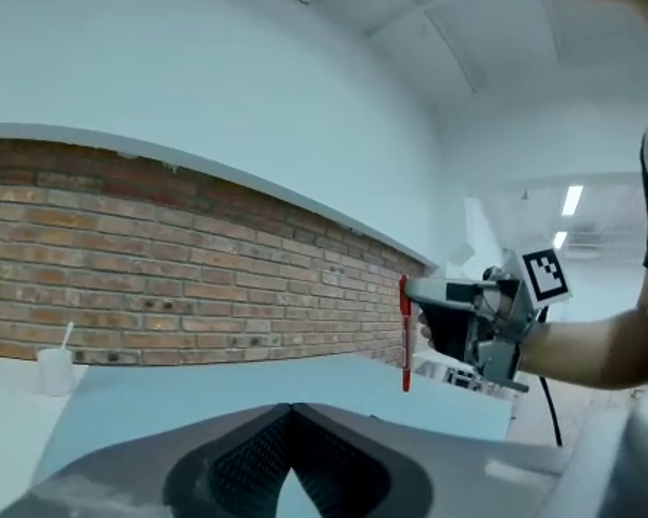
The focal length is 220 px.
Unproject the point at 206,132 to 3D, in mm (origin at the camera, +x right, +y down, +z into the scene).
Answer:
(-323, -384, 551)

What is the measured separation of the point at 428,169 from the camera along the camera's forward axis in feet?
5.429

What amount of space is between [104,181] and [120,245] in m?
0.203

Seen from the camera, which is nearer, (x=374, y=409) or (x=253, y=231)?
(x=374, y=409)

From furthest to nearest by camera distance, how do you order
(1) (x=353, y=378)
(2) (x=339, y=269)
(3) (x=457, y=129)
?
1. (3) (x=457, y=129)
2. (2) (x=339, y=269)
3. (1) (x=353, y=378)

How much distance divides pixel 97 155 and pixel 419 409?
1205mm

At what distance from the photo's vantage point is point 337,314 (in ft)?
3.517

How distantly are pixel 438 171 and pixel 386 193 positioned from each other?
101.7 cm

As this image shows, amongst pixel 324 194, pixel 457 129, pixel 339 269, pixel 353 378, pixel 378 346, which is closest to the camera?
pixel 353 378

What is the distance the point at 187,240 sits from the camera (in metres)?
0.615

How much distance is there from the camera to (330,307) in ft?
3.402

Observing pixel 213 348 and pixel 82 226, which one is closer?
pixel 82 226

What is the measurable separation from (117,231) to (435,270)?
192.5cm

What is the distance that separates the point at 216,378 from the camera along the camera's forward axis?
1.758 feet

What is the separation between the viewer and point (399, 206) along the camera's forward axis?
1.270 m

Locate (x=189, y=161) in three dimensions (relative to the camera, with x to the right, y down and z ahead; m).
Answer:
(-0.378, -0.300, 0.550)

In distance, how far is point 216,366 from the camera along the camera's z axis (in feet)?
2.023

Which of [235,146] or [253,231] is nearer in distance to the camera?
[235,146]

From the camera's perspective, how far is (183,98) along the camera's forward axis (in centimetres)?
50.0

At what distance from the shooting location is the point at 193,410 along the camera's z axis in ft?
1.154

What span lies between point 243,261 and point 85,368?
24.07 inches

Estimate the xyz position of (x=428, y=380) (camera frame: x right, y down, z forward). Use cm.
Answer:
(44.2, 47.3, 79.7)

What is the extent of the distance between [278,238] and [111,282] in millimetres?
598
